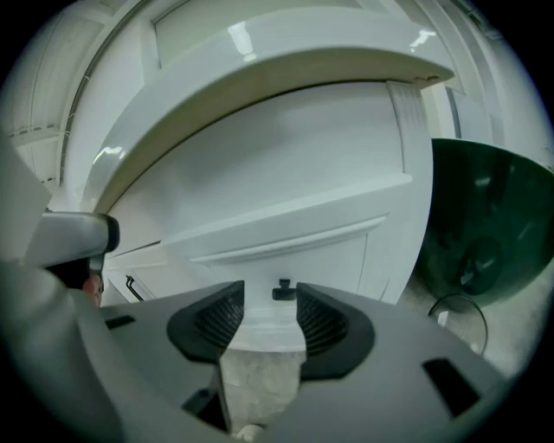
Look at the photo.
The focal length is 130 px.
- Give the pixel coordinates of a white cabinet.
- x=286, y=155
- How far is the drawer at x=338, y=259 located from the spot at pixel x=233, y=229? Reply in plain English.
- approx 125 mm
